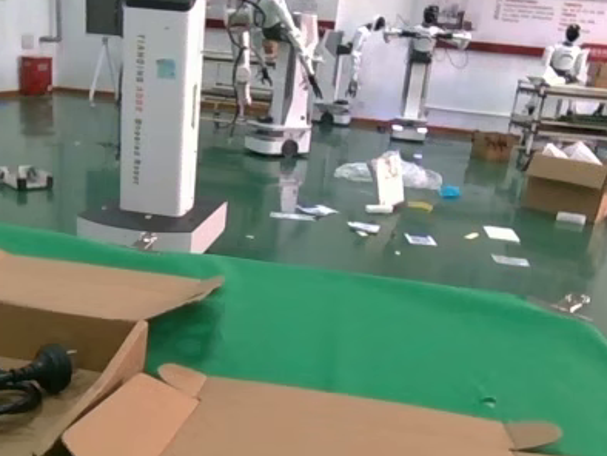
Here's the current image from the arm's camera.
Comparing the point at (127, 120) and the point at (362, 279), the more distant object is the point at (127, 120).
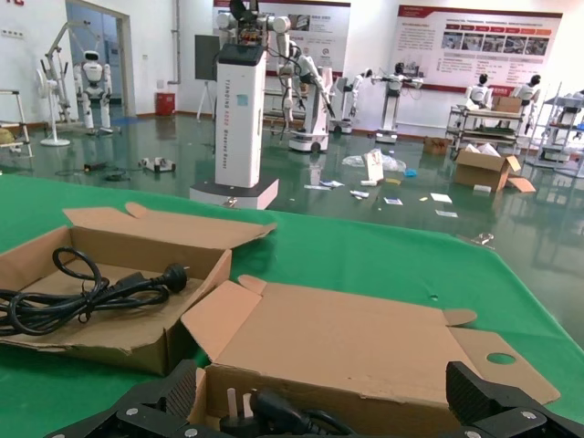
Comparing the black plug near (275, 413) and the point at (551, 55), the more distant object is the point at (551, 55).
